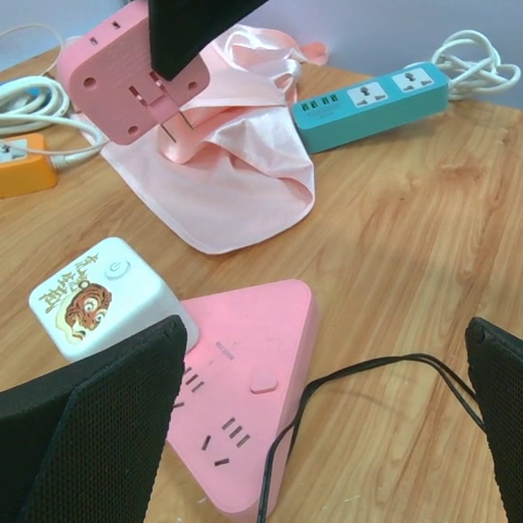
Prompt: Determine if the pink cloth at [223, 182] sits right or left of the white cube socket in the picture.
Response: right

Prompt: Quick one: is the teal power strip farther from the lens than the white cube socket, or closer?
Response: farther

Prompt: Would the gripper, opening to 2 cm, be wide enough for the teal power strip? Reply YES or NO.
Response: NO

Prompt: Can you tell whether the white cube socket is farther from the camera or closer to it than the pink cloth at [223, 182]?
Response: closer

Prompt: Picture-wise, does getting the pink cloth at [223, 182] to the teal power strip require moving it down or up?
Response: up

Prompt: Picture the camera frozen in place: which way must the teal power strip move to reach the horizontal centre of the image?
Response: left

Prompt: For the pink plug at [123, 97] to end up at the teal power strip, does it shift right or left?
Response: right

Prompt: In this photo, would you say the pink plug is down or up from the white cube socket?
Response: up

